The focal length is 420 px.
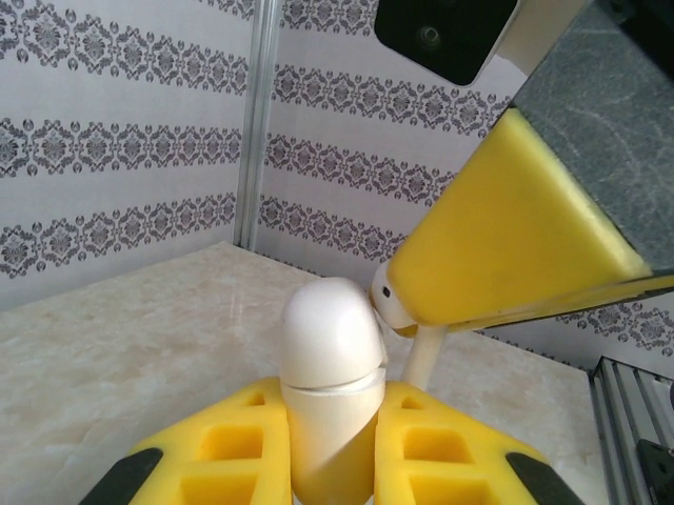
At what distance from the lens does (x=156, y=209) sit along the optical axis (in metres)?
0.72

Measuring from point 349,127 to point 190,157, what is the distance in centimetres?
30.0

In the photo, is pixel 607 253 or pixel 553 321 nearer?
pixel 607 253

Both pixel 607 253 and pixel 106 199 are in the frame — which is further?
pixel 106 199

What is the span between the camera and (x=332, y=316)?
0.248 ft

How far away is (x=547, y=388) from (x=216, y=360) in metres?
0.44

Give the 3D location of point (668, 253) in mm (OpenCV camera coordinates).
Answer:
(53, 0, 65)

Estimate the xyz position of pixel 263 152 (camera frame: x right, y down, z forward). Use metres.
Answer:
(-0.141, -0.221, 0.881)

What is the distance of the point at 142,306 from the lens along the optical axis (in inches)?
23.30

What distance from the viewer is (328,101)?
79.1 cm

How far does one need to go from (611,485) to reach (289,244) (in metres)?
0.67

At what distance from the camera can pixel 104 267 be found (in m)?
0.66

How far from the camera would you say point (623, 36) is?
0.08 meters

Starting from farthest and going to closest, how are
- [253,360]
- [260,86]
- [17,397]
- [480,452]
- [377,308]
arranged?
[260,86] > [253,360] > [17,397] > [377,308] > [480,452]

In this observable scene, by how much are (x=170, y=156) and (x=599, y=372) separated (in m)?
0.79

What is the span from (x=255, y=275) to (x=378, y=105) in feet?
1.25

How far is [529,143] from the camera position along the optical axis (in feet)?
0.23

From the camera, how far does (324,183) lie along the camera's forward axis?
837 millimetres

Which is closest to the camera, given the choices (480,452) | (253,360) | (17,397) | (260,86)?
(480,452)

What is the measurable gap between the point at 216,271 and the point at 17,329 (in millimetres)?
313

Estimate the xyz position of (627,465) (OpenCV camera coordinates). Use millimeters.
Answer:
(326, 230, 449)

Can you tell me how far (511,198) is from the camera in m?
0.07
